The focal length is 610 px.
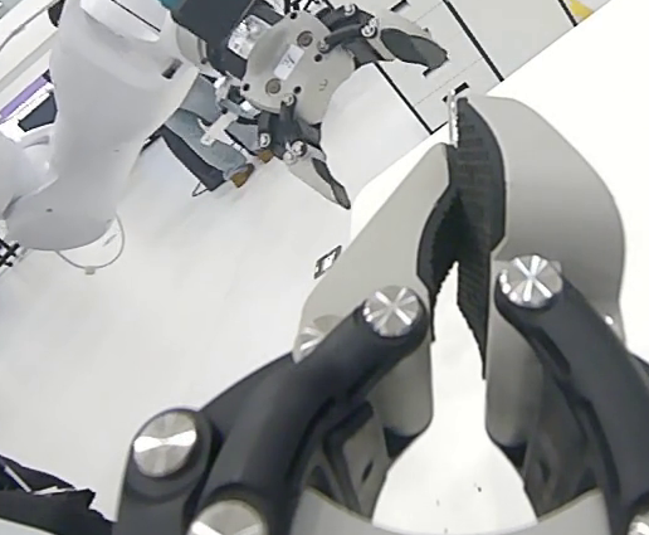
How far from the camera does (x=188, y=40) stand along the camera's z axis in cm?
41.1

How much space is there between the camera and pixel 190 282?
12.133 ft

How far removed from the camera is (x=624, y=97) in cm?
46.2

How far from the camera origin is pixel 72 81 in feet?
1.610

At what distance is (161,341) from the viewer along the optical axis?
3.342 metres

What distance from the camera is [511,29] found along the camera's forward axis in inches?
92.57

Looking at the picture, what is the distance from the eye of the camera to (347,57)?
397mm

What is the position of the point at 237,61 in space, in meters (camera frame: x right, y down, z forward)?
(-0.058, -0.139, 0.407)

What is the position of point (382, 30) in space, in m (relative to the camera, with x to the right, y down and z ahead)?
(0.039, -0.153, 0.374)

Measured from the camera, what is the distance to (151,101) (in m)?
0.519

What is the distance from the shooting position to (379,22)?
1.268ft

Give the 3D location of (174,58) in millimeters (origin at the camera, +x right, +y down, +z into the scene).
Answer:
(-113, -158, 462)
